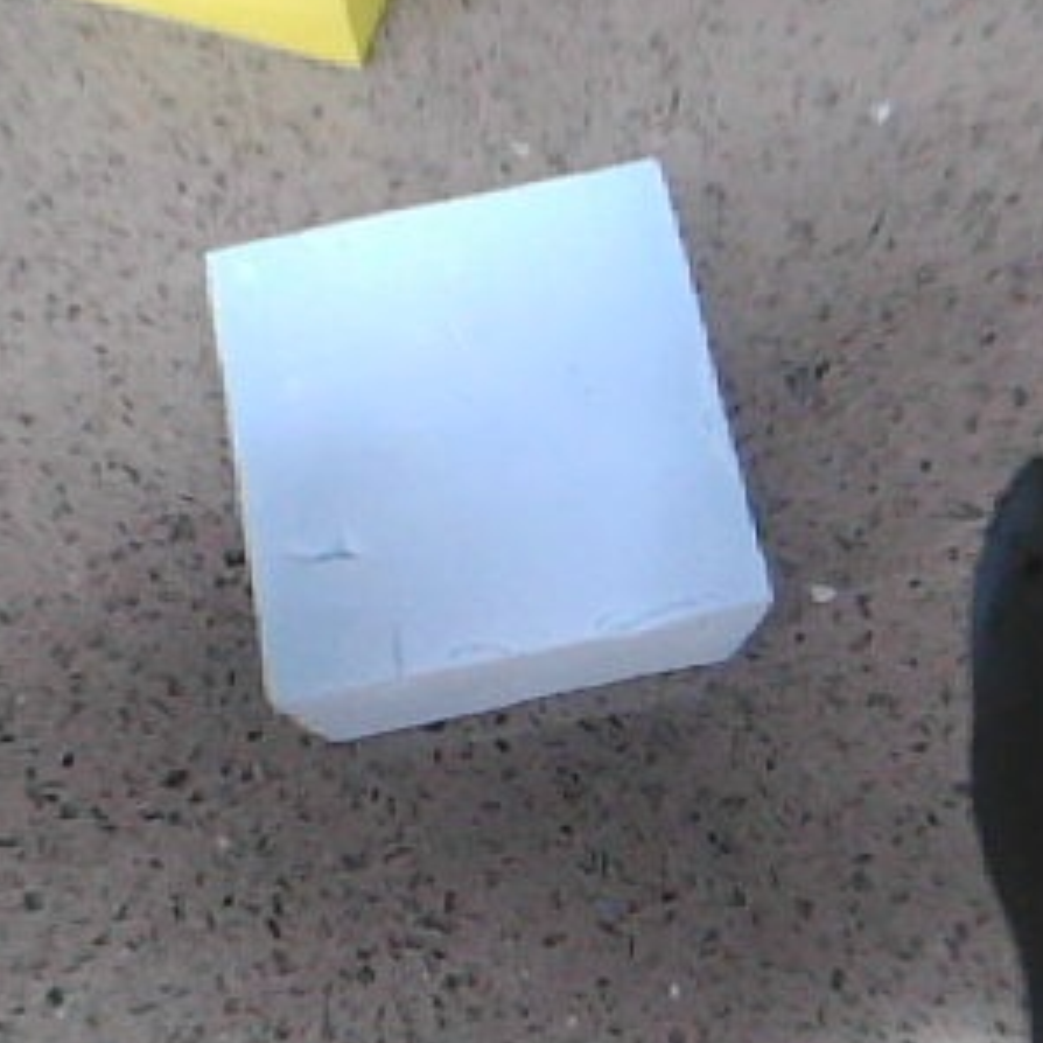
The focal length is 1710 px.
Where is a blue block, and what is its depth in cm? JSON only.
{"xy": [491, 484], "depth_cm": 20.7}
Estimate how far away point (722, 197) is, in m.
0.281
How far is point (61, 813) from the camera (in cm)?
25.4
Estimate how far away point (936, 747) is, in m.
0.252
